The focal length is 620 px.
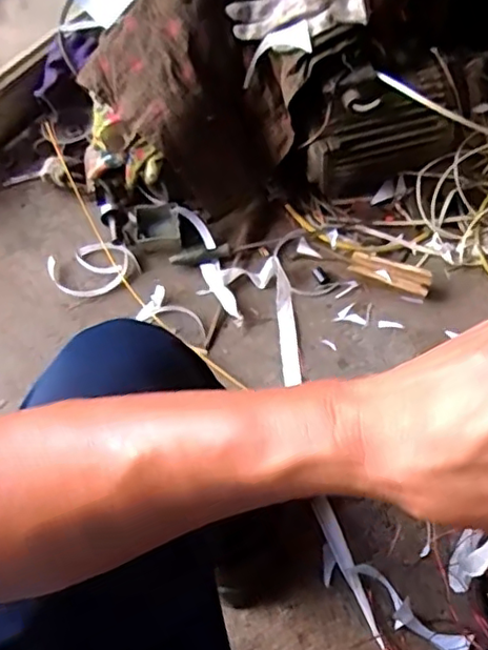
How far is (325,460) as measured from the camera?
0.213m

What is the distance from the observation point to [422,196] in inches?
40.88

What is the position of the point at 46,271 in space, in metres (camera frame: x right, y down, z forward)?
(-0.312, -0.077, 1.073)

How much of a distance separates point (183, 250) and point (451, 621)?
0.696 m

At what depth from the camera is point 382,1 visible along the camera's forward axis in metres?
0.896

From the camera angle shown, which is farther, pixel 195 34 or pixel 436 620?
pixel 195 34

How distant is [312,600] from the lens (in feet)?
2.573

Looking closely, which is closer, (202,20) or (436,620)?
(436,620)

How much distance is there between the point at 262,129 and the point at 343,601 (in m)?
0.692

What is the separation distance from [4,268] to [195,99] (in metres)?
0.444

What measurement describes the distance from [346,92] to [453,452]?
81.9 centimetres

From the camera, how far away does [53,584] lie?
0.306 metres

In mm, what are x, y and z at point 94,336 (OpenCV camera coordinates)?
(-108, 12, 482)

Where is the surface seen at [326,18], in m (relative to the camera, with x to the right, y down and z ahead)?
(0.120, -0.411, 0.897)

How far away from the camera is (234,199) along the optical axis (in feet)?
3.498

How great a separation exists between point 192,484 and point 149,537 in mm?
64

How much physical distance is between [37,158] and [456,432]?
1130mm

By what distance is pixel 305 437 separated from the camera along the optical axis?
0.219m

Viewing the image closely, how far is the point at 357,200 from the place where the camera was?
105.9 cm

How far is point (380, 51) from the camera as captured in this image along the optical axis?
921mm
